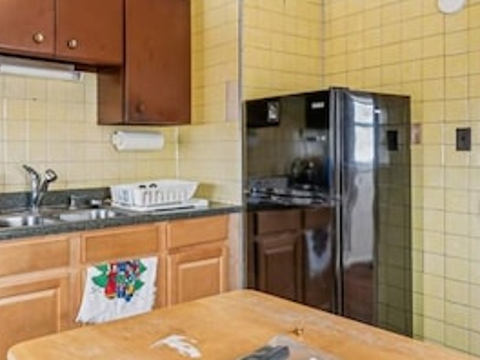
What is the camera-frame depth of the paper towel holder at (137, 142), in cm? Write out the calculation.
Opposite edges: (110, 140), (164, 140)
Real span across the view ~ 34.1 cm
Apparent span = 164 - 110 = 54 px
Focal length ~ 480 px
Distance from the camera = focal length * real span / apparent span = 480 * 34.1 / 54 = 303.1 cm
